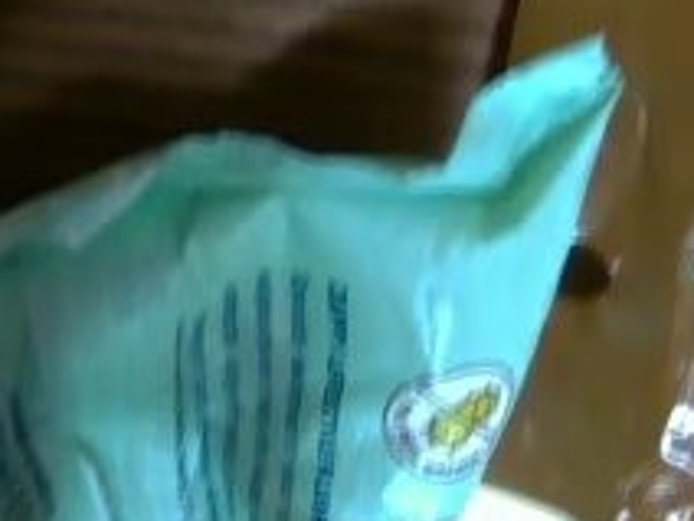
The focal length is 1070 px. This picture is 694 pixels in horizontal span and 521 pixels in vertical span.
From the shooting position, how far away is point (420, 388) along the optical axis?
100mm

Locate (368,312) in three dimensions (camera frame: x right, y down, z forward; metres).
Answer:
(0.001, 0.005, 0.096)

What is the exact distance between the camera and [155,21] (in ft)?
0.341

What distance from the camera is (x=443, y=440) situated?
0.341ft

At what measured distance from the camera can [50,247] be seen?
0.094m

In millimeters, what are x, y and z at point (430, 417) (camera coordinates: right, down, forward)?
(7, 15, 102)

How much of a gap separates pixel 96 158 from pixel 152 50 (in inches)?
0.52

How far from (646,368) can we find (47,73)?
79 millimetres

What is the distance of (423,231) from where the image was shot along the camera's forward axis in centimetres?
9.6

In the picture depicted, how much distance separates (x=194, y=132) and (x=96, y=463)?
0.036m

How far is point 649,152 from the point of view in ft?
0.402

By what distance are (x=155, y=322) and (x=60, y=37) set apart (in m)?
0.031

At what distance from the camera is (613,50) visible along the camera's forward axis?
0.115m

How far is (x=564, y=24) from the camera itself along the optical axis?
11.3 centimetres

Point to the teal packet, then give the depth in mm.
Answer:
[198, 437], 97 mm
